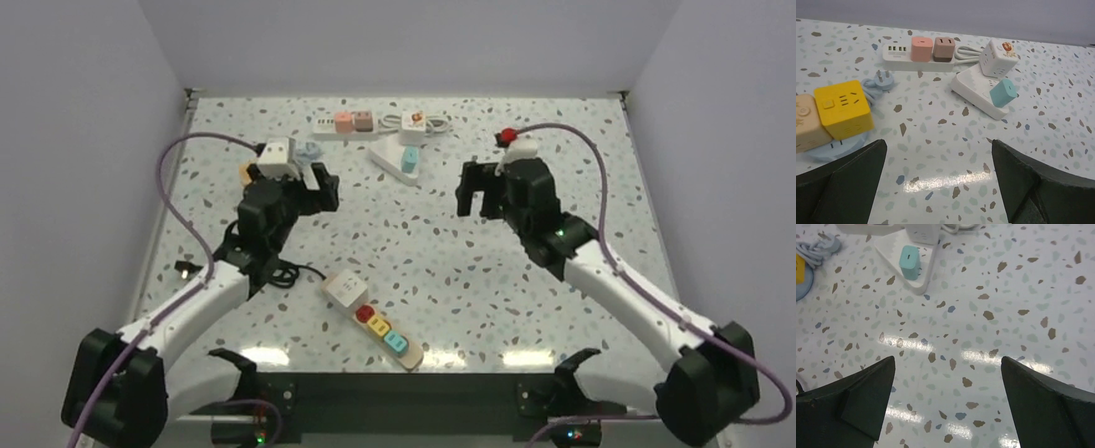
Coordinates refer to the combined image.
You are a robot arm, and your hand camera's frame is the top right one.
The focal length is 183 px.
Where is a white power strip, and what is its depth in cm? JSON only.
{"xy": [971, 86], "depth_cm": 37.1}
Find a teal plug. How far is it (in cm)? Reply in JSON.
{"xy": [1003, 92], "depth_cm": 35.2}
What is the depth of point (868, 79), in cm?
34.9
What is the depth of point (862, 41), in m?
0.420
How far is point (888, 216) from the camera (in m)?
0.269
